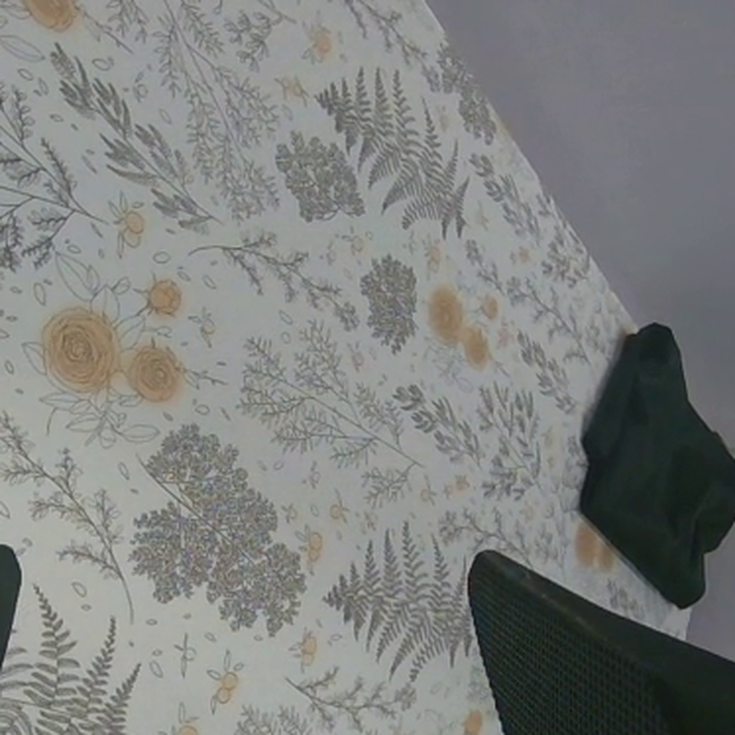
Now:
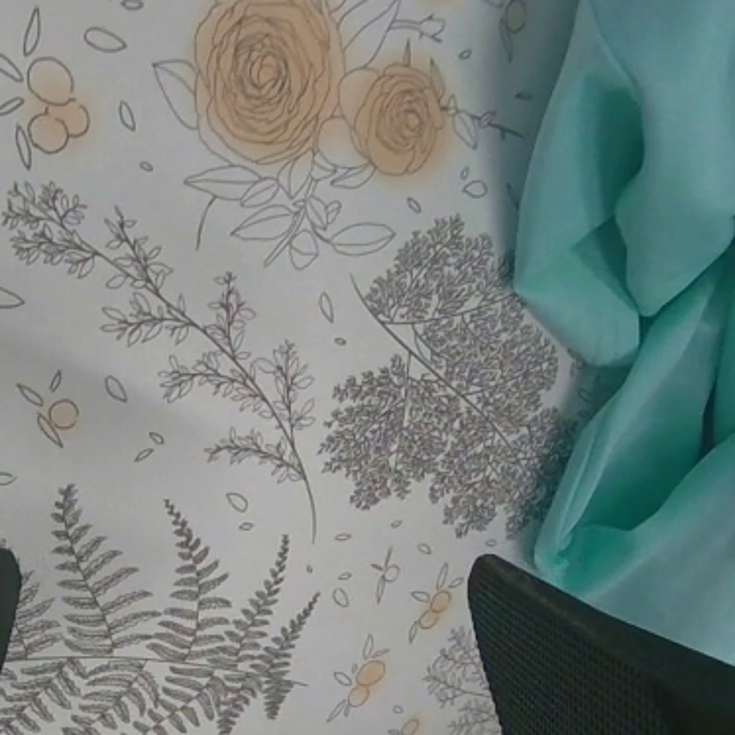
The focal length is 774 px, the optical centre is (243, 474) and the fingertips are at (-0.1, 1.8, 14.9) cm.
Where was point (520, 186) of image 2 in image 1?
[229, 409]
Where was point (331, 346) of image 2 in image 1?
[129, 494]
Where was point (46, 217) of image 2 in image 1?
out of view
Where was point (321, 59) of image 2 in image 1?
[107, 344]
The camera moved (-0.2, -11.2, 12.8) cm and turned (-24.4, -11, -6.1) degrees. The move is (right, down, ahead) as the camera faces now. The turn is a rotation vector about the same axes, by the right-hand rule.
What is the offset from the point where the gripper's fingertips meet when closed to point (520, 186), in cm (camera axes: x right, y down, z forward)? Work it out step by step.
Same point in image 1: (229, 409)
Lens distortion: small
Corrected for the turn = (229, 409) rotated by (24.4, 11, 6.1) degrees = (418, 44)
Disparity in y = 44 − 186 = -142 px
Pixels from centre = 44 − 474 = -430 px
Depth = (focal length × move down − pixels from centre × move ahead) ÷ disparity = (774 × (-11.2) − (-430) × 12.8) ÷ (-142) = (-8668.8 − (-5504)) ÷ (-142) = -3164.8 ÷ (-142) = 22.3 cm
Right of the camera = (x − centre x) × depth ÷ focal length = (520 − 243) × 22.3 ÷ 774 = 8.0 cm
Down from the camera = (y − centre y) × depth ÷ focal length = (186 − 474) × 22.3 ÷ 774 = -8.3 cm
From the fingertips = (right, down, depth) − fingertips = (8.0, -8.3, 22.3) − (-0.1, 1.8, 14.9) = (8.1, -10.1, 7.4) cm
Is that point where the fingertips would close? no
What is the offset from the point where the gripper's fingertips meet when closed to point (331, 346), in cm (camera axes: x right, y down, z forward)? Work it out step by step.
Same point in image 1: (129, 494)
Lens distortion: small
Corrected for the turn = (129, 494) rotated by (24.4, 11, 6.1) degrees = (294, 143)
Disparity in y = 143 − 346 = -203 px
Pixels from centre = 143 − 474 = -331 px
Depth = (focal length × move down − pixels from centre × move ahead) ÷ disparity = (774 × (-11.2) − (-331) × 12.8) ÷ (-203) = (-8668.8 − (-4236.8)) ÷ (-203) = -4432 ÷ (-203) = 21.8 cm
Right of the camera = (x − centre x) × depth ÷ focal length = (331 − 243) × 21.8 ÷ 774 = 2.5 cm
Down from the camera = (y − centre y) × depth ÷ focal length = (346 − 474) × 21.8 ÷ 774 = -3.6 cm
From the fingertips = (right, down, depth) − fingertips = (2.5, -3.6, 21.8) − (-0.1, 1.8, 14.9) = (2.6, -5.4, 6.9) cm
Is that point where the fingertips would close? no
